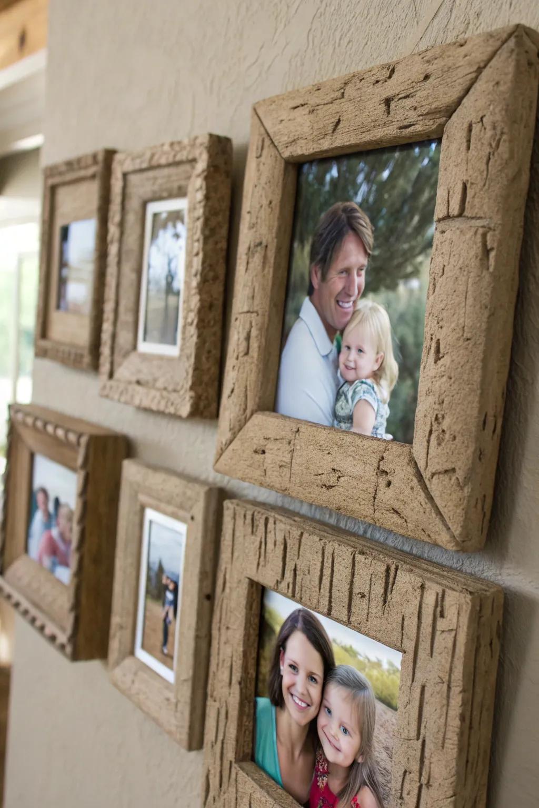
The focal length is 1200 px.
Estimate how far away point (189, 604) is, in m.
1.260
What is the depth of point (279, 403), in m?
1.122
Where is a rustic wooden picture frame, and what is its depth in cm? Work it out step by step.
Position in the image: (193, 604)
Endpoints: (161, 470), (183, 747)
Size in pixels = sqrt((183 - 161)^2 + (747 - 470)^2) = 278 px
Real size ≈ 29.8 cm
Distance from the camera = focal length * real size / size in pixels = 1200 * 29.8 / 278 = 128.6 cm
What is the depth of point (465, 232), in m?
0.932
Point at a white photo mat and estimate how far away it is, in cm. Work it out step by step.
Position in the image: (142, 590)
Endpoints: (155, 670), (160, 514)
Size in pixels = sqrt((160 - 155)^2 + (670 - 514)^2) = 156 px
Real size ≈ 17.6 cm
Distance from the camera = focal length * real size / size in pixels = 1200 * 17.6 / 156 = 135.4 cm
